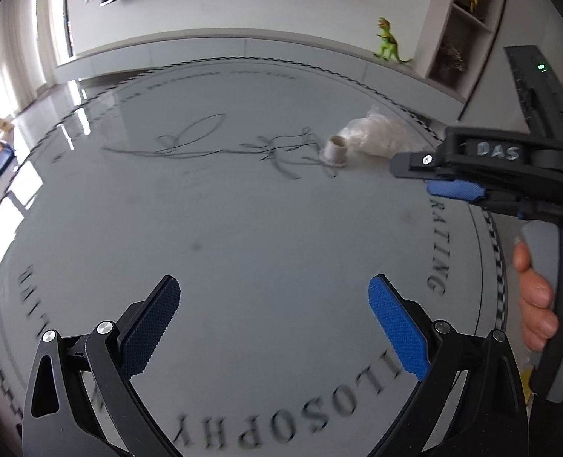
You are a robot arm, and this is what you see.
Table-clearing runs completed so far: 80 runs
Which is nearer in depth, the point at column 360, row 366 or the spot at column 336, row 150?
The point at column 360, row 366
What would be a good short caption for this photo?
Gripper over a round lettered table
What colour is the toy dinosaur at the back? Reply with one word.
Green
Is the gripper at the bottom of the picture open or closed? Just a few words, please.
It's wide open
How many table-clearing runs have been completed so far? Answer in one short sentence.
So far, 80 runs have been completed.
